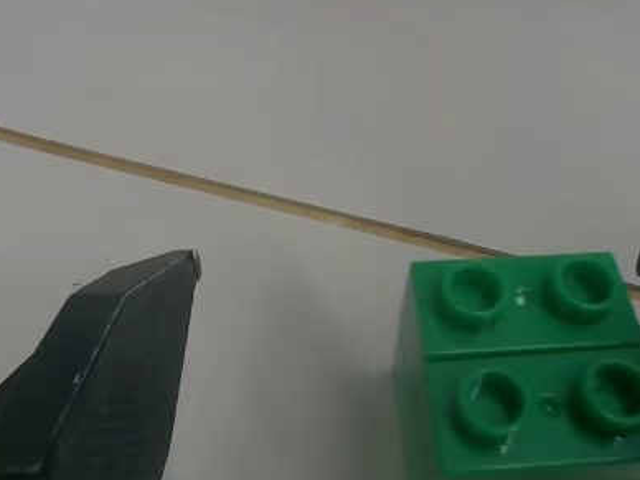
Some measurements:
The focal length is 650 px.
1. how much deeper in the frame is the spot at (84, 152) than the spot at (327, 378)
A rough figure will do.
~0.04m.
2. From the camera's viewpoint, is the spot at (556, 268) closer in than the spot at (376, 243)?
Yes.
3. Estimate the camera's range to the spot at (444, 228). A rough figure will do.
~0.14m.
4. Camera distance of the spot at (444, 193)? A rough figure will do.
~0.15m.
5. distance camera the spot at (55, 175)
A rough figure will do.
~0.15m.
